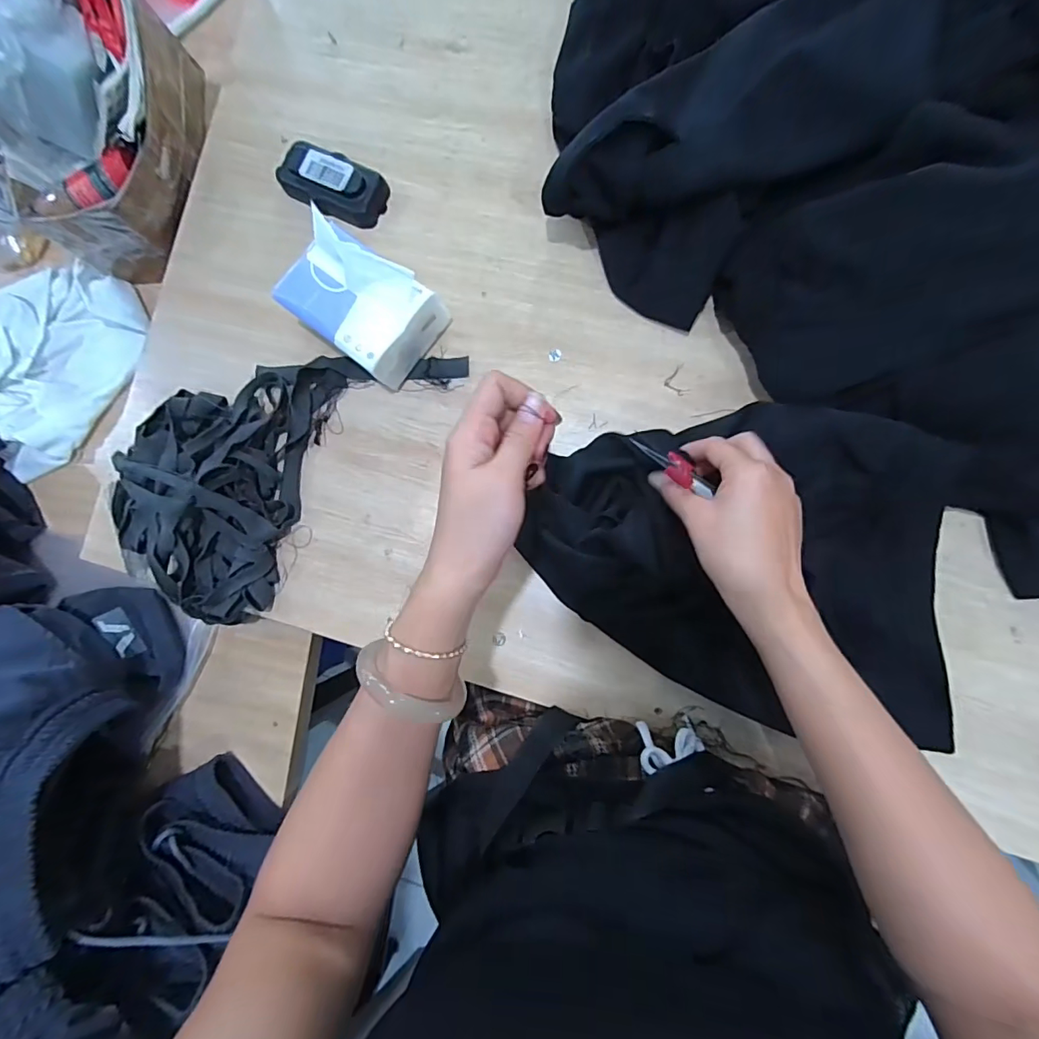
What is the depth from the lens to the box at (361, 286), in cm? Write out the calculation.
Edges: (310, 211), (450, 319)
Actual size across the view ≈ 15.2 cm
Size in the image = √((450 − 310)² + (319 − 211)²) = 177 px
Focal length ≈ 500 px
Distance from the camera = focal length × actual size ÷ size in the image = 500 × 15.2 ÷ 177 = 42.9 cm
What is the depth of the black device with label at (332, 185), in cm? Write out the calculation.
Edges: (283, 159), (385, 211)
Actual size across the view ≈ 10.9 cm
Size in the image = √((385 − 283)² + (211 − 159)²) = 114 px
Distance from the camera = focal length × actual size ÷ size in the image = 500 × 10.9 ÷ 114 = 47.8 cm
